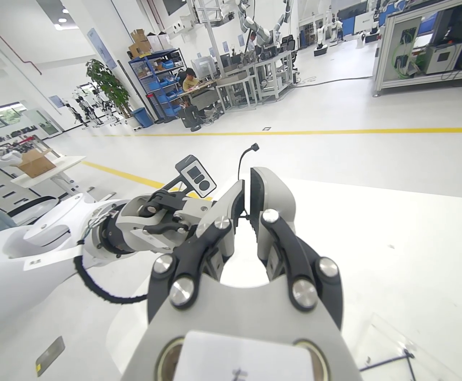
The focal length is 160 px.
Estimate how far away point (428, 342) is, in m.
0.231
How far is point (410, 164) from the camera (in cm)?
133.6
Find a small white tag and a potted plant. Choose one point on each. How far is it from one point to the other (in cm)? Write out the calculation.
Small white tag: at (209, 356), depth ≈ 4.3 cm
Potted plant: at (98, 71), depth ≈ 416.0 cm
Gap in the image plane ≈ 468.5 cm
Depth gap = 416.0 - 4.3 = 411.7 cm
Total distance = sqrt(gap in the image plane^2 + depth gap^2) = sqrt(468.5^2 + 411.7^2) = 623.7 cm
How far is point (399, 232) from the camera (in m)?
0.358
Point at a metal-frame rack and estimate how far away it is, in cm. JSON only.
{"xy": [162, 89], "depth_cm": 450.6}
